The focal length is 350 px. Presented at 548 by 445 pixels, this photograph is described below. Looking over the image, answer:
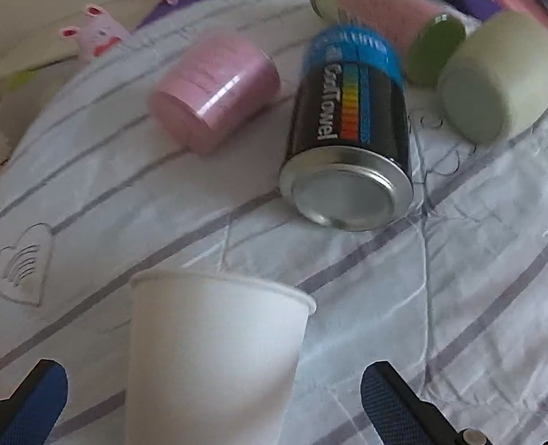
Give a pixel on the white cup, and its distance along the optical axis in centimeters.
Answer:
[213, 405], 9.6 centimeters

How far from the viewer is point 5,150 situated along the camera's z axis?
0.949m

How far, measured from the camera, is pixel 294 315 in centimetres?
11.5

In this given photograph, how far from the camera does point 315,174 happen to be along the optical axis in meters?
0.151

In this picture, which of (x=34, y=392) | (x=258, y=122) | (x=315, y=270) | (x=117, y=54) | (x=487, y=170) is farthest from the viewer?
(x=117, y=54)

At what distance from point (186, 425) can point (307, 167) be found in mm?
111

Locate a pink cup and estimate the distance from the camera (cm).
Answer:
(213, 91), 19.5 cm

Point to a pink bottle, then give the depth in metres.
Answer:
(385,11), 0.218 metres

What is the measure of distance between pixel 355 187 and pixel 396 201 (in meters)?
0.020

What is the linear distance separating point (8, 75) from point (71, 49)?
1.188 ft

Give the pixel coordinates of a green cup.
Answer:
(499,74)

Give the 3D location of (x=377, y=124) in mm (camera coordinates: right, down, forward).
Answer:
(46, -43, 147)

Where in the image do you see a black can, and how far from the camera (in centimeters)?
(350, 142), 14.0 centimeters

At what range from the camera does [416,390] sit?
0.136m

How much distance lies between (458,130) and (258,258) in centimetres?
16.4

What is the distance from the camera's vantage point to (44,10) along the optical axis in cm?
118.3

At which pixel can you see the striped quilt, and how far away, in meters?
[476,331], 0.145 meters

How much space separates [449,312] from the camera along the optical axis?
6.03 inches

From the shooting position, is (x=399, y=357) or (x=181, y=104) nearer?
(x=399, y=357)

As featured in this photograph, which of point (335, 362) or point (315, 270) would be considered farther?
point (315, 270)

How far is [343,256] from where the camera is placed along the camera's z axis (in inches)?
7.00

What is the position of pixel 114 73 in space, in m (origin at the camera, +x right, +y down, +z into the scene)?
(-0.155, -0.158, 0.312)

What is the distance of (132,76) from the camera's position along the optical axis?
11.81 inches
